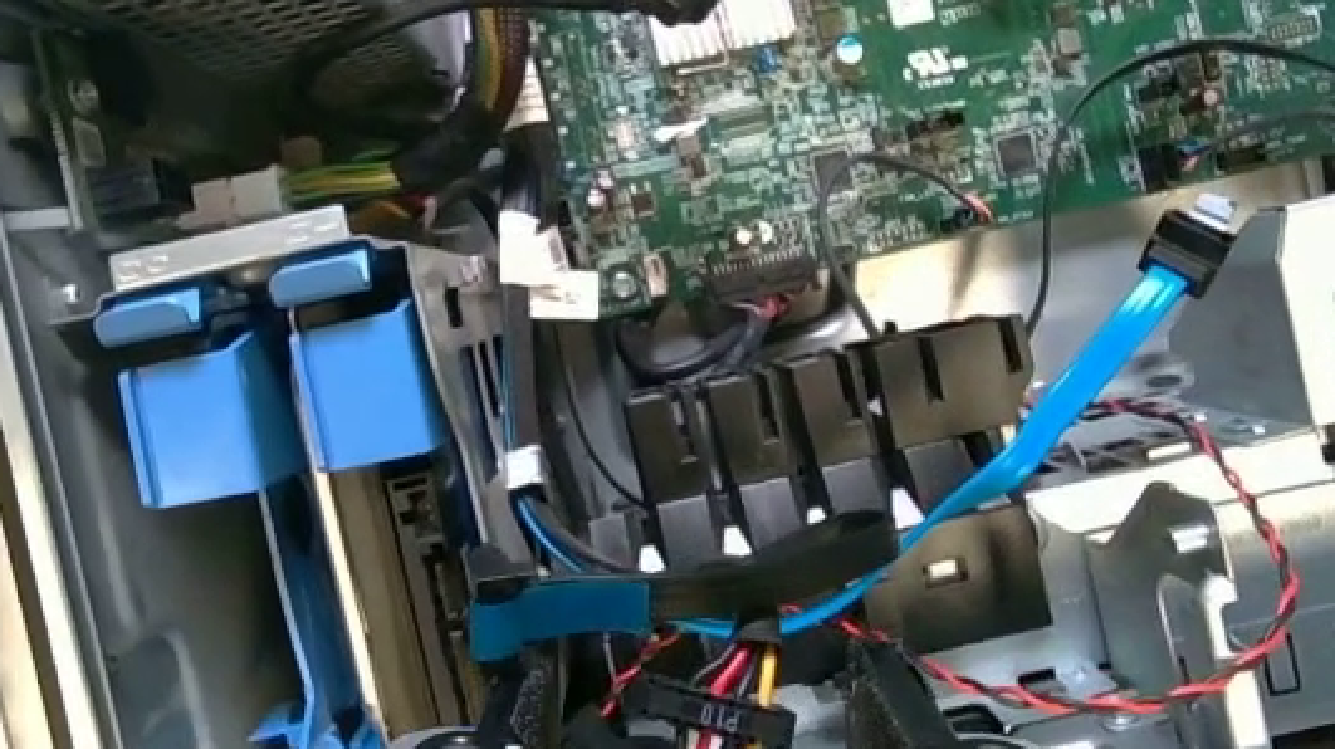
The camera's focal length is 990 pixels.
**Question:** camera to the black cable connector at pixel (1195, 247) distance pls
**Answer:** The black cable connector at pixel (1195, 247) sits about 19.7 cm away.

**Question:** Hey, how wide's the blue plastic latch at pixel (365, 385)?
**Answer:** Maybe 2.3 cm.

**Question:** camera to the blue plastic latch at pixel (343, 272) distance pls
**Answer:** Approximately 17.2 cm.

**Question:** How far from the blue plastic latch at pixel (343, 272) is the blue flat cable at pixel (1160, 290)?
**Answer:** Looks like 15.9 cm.

